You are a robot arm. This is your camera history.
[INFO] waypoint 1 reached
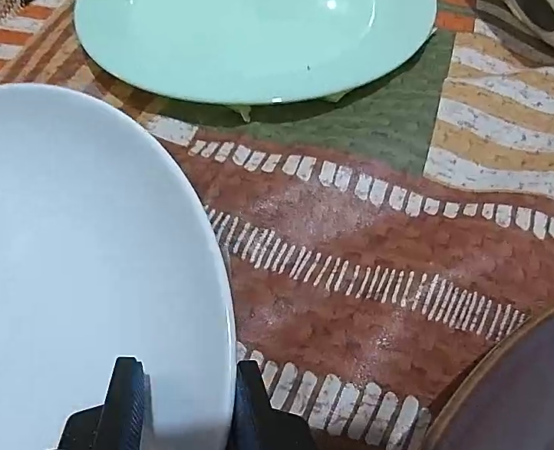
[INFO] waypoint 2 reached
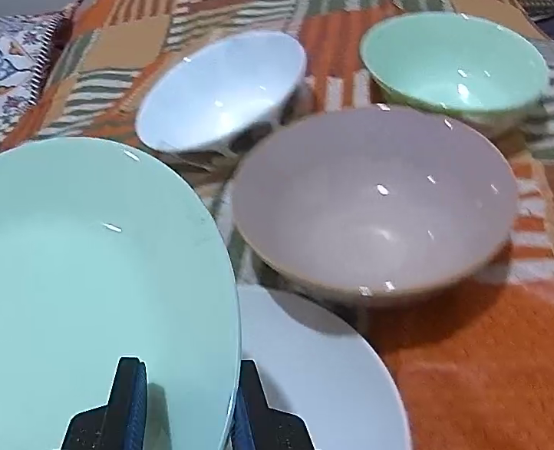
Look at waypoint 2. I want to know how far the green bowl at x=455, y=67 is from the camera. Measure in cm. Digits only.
36.4
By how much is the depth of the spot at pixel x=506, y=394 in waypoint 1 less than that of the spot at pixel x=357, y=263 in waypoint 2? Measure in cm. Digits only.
17.0
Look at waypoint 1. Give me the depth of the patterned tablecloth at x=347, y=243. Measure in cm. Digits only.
15.1
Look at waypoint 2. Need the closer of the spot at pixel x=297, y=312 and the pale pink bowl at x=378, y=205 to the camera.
spot at pixel x=297, y=312
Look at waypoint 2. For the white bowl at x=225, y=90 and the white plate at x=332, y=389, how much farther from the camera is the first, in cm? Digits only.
19.5
